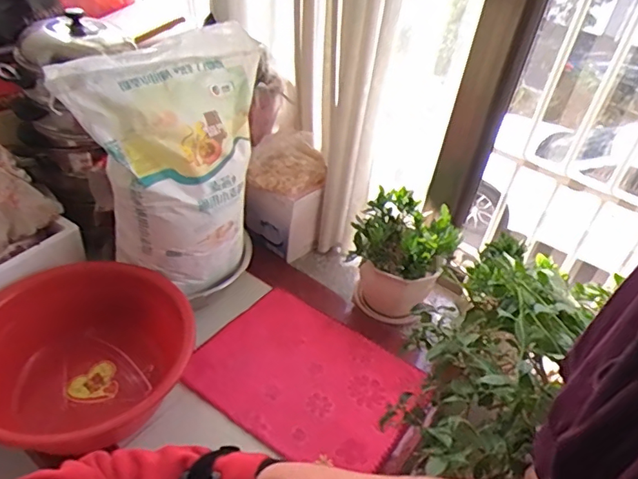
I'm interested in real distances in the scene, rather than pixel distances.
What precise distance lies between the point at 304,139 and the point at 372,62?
303 millimetres

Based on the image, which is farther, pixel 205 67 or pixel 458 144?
pixel 458 144

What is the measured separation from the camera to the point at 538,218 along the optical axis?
54.28 inches

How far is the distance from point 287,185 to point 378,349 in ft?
1.550

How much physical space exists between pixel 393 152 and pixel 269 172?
1.185ft

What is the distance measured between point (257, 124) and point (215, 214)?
36.2cm

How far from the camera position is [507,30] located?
1.048m

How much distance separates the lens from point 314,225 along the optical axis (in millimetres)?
1432

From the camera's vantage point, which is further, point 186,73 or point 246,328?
point 246,328

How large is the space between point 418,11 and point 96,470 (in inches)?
44.49

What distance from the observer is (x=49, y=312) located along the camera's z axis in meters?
1.098

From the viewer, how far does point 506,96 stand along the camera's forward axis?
1.154 meters

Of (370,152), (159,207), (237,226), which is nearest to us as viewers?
(159,207)

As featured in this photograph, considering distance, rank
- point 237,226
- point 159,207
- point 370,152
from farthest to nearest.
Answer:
1. point 370,152
2. point 237,226
3. point 159,207

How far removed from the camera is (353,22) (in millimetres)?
1144

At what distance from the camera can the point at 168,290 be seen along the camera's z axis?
3.690 feet

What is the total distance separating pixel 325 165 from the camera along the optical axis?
1.396 metres

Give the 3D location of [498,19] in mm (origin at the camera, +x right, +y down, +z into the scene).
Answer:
(372, -455, 1049)

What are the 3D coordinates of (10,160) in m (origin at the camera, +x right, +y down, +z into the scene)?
(-0.709, -0.182, 1.169)

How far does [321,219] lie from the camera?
4.659 feet

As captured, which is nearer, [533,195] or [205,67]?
[205,67]

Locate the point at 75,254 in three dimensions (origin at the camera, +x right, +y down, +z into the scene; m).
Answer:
(-0.572, 0.034, 1.196)

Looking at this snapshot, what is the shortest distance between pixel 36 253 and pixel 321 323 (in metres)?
0.665
